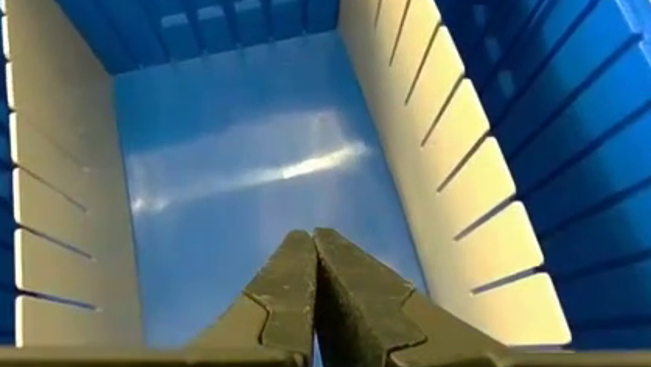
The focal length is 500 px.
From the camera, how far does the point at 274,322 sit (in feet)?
0.212

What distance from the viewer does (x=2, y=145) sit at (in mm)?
285

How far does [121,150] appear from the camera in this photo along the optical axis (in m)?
0.348

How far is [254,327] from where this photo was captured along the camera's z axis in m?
0.063

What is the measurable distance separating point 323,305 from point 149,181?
28.5 cm

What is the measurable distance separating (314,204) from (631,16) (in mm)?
201

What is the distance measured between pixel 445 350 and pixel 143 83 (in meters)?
0.353

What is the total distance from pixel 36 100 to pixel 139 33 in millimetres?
116

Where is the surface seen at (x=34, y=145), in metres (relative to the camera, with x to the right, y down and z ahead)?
(-0.140, -0.018, 0.227)

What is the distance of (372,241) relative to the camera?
33.4 cm

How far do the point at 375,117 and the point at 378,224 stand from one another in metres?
0.075

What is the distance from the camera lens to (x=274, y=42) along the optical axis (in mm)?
382

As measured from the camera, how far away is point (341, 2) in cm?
35.4

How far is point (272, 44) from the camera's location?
1.251 ft

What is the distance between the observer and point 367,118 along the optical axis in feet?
1.191

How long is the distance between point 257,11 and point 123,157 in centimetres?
14.1

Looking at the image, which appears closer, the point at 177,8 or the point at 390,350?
the point at 390,350

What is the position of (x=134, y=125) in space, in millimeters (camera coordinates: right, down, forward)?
(-140, -43, 354)

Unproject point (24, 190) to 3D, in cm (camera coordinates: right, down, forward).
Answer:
(-13.4, 0.3, 21.0)

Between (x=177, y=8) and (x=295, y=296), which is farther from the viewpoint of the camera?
(x=177, y=8)
